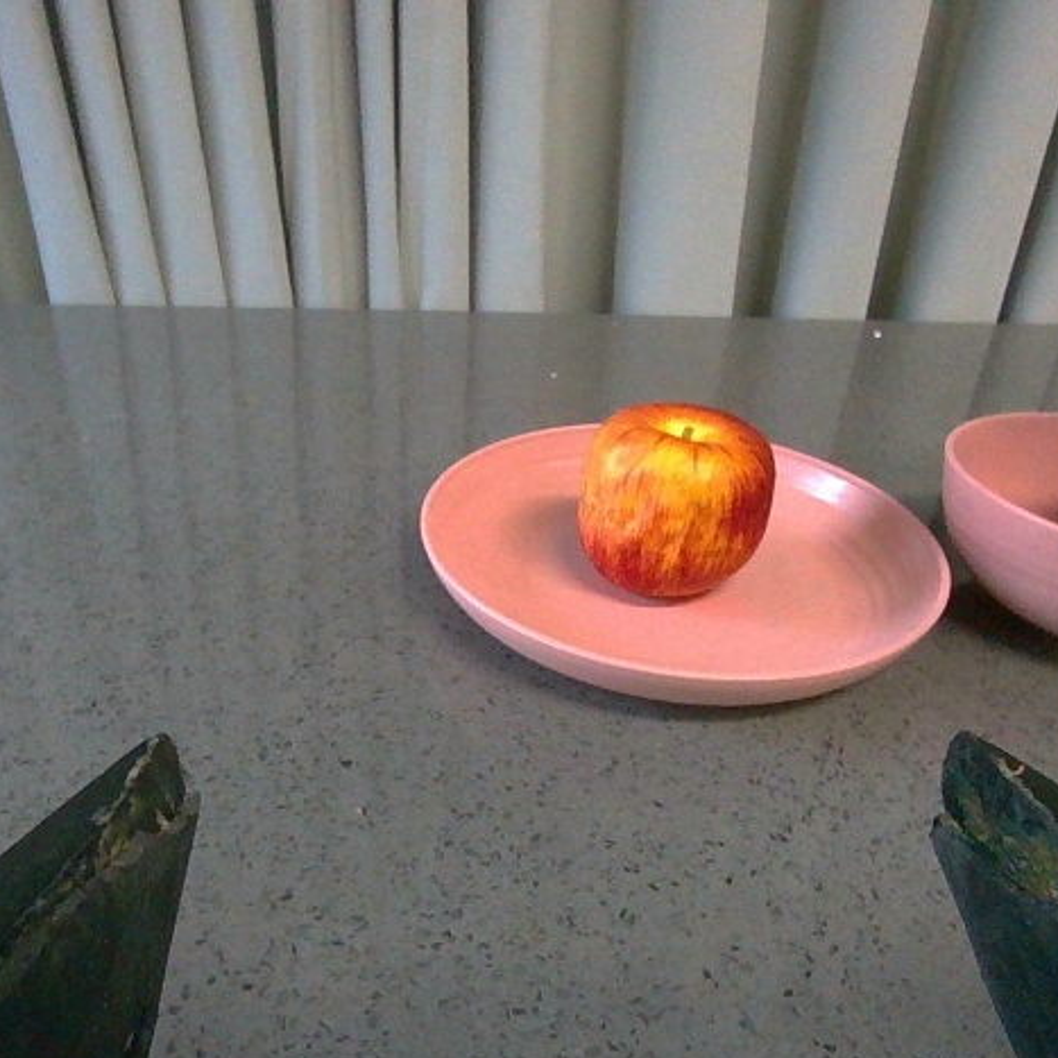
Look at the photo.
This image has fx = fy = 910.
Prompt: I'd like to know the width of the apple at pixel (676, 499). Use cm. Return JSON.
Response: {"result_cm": 6.6}

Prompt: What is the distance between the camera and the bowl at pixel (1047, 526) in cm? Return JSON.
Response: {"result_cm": 28.6}

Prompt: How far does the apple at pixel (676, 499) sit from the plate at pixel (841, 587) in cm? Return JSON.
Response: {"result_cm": 9.2}

